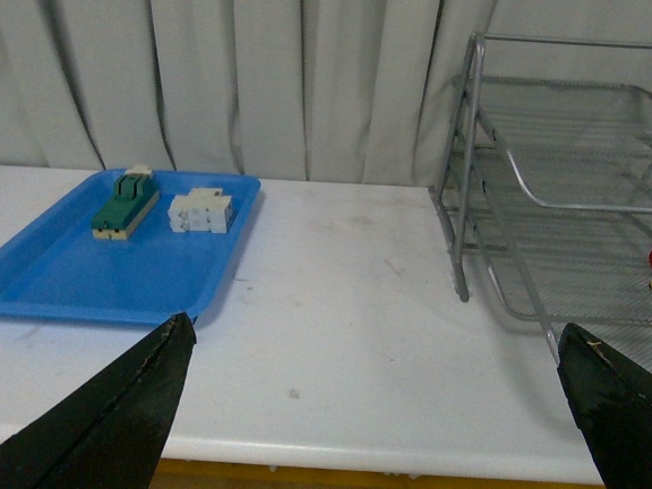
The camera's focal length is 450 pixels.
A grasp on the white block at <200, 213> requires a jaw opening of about 8.2 cm.
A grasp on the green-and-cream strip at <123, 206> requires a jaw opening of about 5.4 cm.
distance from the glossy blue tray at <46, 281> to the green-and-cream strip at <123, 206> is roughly 13.5 cm
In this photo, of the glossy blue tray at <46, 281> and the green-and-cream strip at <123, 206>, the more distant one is the green-and-cream strip.
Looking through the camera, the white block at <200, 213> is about 59.2 cm away.
